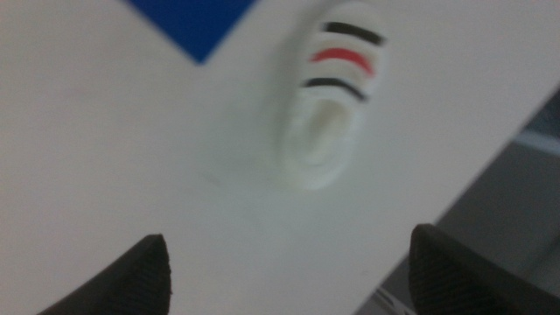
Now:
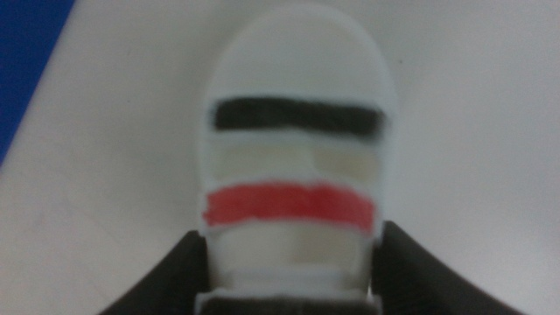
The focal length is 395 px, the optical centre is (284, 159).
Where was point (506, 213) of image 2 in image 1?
[433, 103]
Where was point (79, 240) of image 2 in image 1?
[235, 101]
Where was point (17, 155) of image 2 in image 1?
[215, 58]
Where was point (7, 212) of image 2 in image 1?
[203, 85]
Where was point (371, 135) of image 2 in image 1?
[378, 47]
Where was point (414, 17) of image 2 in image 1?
[397, 15]
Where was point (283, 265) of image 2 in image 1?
[343, 81]
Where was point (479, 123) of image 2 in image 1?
[422, 61]
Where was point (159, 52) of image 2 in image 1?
[290, 19]
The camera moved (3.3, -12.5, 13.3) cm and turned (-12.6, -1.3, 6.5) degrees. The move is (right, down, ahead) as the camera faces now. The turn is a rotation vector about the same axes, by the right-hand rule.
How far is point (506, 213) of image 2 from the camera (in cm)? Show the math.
Same point in image 1: (433, 103)
Lens distortion: small
Corrected for the turn = (433, 103) rotated by (12.6, 1.3, -6.5) degrees = (440, -10)
Disparity in y = -10 − 213 = -223 px
Pixels from centre = -10 − 159 = -169 px
Depth = (focal length × move down − pixels from centre × move ahead) ÷ disparity = (395 × (-12.5) − (-169) × 13.3) ÷ (-223) = (-4937.5 − (-2247.7)) ÷ (-223) = -2689.8 ÷ (-223) = 12.1 cm
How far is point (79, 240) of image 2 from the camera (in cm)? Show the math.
Same point in image 1: (235, 101)
Lens distortion: small
Corrected for the turn = (235, 101) rotated by (12.6, 1.3, -6.5) degrees = (230, 14)
Disparity in y = 14 − 240 = -226 px
Pixels from centre = 14 − 159 = -145 px
Depth = (focal length × move down − pixels from centre × move ahead) ÷ disparity = (395 × (-12.5) − (-145) × 13.3) ÷ (-226) = (-4937.5 − (-1928.5)) ÷ (-226) = -3009 ÷ (-226) = 13.3 cm
